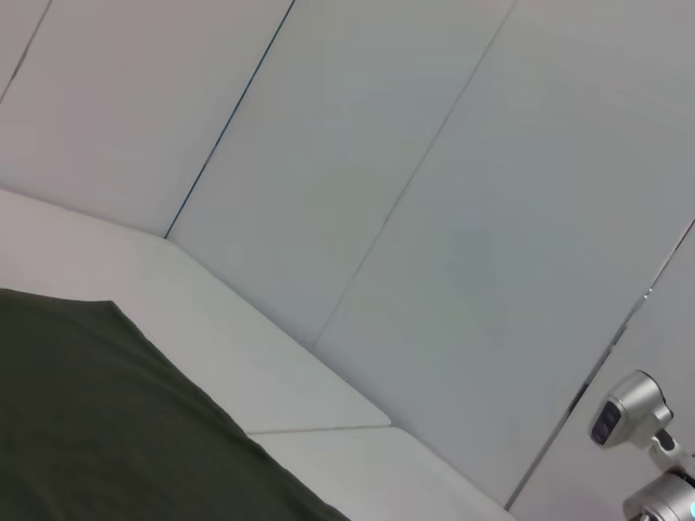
Now find how far the shirt at 98,423 is from the table at 217,326. Give it in cm. A rough figure will do. Leave out the unit.

40

Is the table at 217,326 nearer to the point the photo was taken from than the surface at 357,164?

yes

How far does the surface at 414,282 lie from the point of view of this shot in cm? A rough figure will do. Leave out the unit.

100

Which is nearer to the camera, would you say: the shirt at 98,423 or the surface at 582,397?

shirt at 98,423

